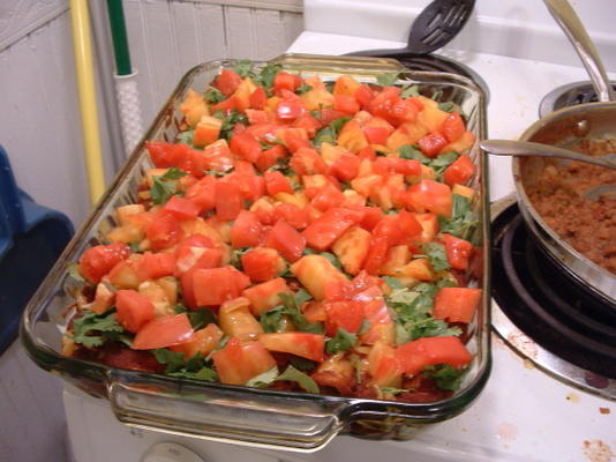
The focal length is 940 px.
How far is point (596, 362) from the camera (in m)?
0.567
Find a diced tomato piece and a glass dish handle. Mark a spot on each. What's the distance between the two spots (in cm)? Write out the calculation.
Diced tomato piece: at (432, 354), depth ~ 52.3 cm
Glass dish handle: at (227, 412), depth ~ 49.1 cm
Gap across the image ~ 11.4 cm
Depth gap = 52.3 - 49.1 = 3.2 cm
Distance = sqrt(gap across the image**2 + depth gap**2) = sqrt(11.4**2 + 3.2**2) = 11.8 cm
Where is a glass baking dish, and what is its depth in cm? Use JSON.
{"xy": [246, 401], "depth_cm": 49.2}
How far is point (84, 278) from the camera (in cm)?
59.4
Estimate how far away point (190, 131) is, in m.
0.738
